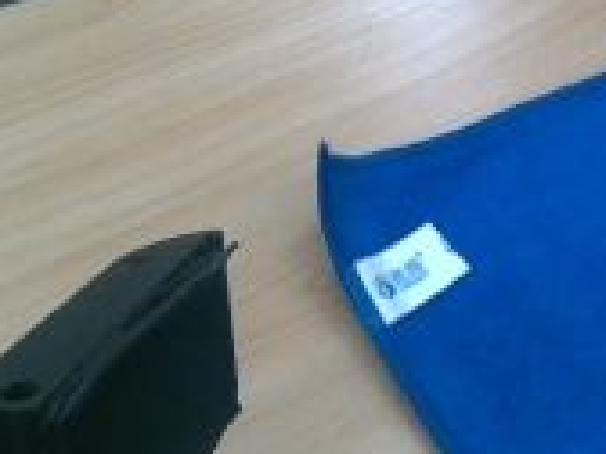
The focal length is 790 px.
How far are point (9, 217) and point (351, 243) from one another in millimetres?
112

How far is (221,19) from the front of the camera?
331 millimetres

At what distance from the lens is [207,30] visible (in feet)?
1.07

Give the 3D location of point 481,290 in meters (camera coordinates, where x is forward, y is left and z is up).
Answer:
(0.235, -0.055, -0.019)

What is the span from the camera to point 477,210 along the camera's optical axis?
254 mm

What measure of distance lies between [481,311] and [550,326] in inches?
0.83

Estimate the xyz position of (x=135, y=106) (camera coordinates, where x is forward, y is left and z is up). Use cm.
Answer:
(30.2, 5.8, 4.4)

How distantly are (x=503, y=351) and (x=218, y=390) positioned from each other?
5.80 inches

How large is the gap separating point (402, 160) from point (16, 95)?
5.74 inches

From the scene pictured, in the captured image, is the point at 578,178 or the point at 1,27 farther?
the point at 1,27

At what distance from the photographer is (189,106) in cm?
30.0

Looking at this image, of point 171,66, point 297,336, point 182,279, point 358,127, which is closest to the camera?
point 182,279

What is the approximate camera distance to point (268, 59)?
0.31 meters

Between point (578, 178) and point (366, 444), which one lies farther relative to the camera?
point (578, 178)

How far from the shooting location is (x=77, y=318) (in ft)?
0.26

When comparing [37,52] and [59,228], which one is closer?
[59,228]

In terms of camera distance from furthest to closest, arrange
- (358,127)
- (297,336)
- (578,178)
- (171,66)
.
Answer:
(171,66), (358,127), (578,178), (297,336)

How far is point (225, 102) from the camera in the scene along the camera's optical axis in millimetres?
301

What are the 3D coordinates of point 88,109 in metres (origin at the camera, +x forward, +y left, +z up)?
(0.303, 0.074, 0.042)

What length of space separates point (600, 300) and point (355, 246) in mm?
77

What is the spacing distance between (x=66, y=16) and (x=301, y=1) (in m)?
0.09

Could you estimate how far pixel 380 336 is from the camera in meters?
0.22

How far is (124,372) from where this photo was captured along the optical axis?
0.07 metres
